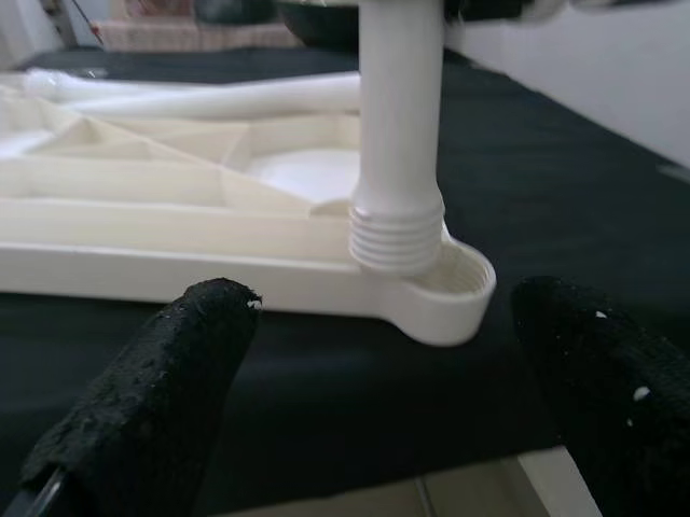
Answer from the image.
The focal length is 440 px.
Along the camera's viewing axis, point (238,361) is 9 centimetres out.
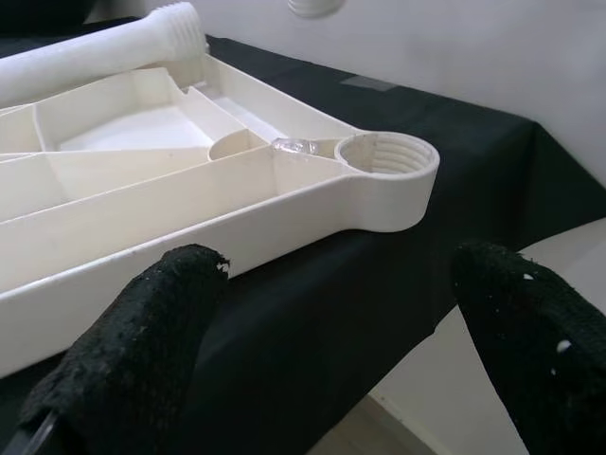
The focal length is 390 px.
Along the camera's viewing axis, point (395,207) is 21 centimetres out.
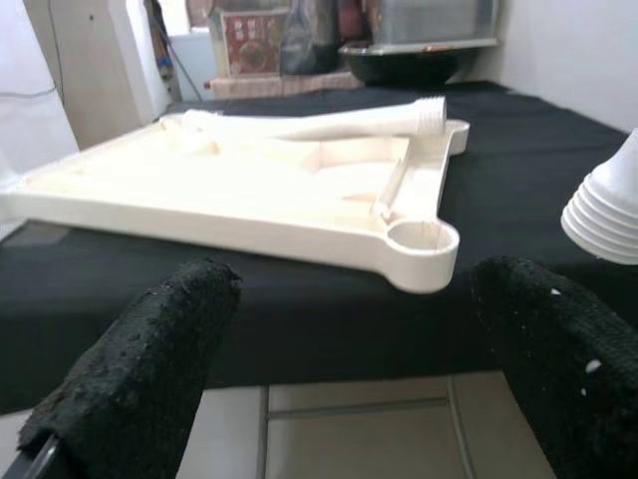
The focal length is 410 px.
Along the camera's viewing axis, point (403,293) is 30 centimetres out.
